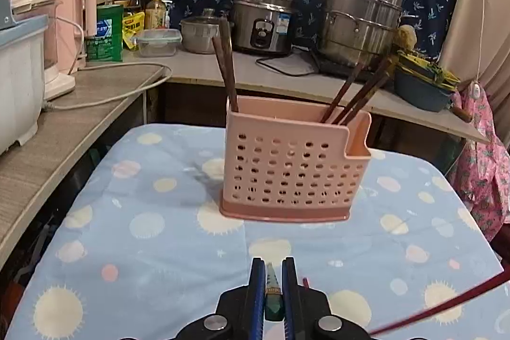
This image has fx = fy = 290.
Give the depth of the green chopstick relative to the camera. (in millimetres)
109 millimetres
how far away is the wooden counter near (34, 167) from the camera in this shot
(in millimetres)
296 millimetres
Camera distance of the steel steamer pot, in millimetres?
782 millimetres
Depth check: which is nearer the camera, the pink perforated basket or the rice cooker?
The pink perforated basket
